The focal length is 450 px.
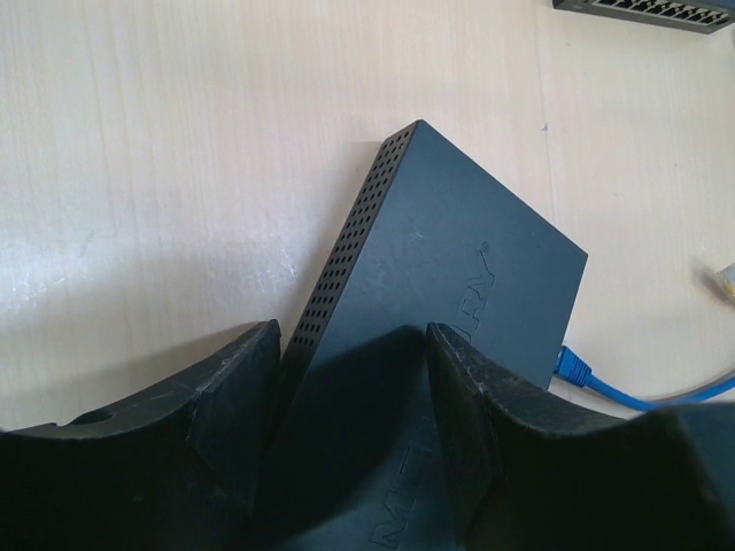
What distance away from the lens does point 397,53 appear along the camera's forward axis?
18.0 centimetres

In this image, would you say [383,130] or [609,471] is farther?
[383,130]

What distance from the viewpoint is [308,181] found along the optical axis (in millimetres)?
160

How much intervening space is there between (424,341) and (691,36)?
0.298 meters

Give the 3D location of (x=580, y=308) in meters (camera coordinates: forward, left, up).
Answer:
(0.226, -0.106, -0.013)

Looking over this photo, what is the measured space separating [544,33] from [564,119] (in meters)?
0.044

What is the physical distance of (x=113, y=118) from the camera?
0.430 feet

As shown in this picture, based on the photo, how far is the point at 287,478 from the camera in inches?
4.93

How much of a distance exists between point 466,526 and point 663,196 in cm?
25.3

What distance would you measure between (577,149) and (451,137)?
3.23 inches

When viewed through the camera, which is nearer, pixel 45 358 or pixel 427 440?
pixel 45 358

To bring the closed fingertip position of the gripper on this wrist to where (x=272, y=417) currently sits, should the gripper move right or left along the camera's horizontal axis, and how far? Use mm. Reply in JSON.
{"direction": "left", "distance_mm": 23}

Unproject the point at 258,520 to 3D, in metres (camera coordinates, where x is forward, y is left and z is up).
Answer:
(0.121, 0.030, -0.065)

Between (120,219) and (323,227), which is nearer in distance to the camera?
(120,219)

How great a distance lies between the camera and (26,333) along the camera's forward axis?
119 millimetres

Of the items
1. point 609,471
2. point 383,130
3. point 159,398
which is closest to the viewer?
point 609,471

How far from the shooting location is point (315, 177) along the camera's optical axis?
161 millimetres

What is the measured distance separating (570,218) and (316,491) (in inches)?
6.96

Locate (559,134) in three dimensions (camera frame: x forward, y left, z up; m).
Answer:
(0.224, -0.095, 0.074)

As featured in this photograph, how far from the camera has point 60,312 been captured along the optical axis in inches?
4.84

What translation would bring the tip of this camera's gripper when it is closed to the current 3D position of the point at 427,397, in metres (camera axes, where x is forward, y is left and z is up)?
(-0.002, -0.025, -0.022)

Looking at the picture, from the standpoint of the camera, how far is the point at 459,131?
0.635 feet

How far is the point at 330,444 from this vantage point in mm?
131

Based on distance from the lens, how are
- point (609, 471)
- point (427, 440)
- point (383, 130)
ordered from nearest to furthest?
point (609, 471), point (427, 440), point (383, 130)

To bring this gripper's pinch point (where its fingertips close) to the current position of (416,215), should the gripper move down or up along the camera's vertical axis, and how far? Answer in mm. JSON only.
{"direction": "up", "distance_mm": 38}

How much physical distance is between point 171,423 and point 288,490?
6.5 cm

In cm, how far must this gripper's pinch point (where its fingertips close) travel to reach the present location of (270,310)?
2.9
